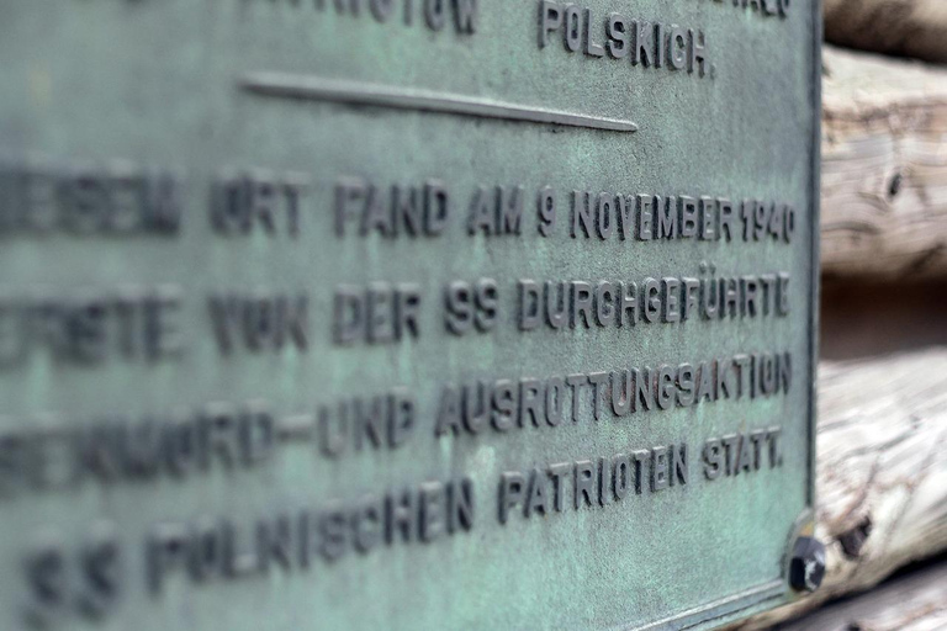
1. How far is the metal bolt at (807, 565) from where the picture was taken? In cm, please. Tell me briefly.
About 51.3 centimetres.
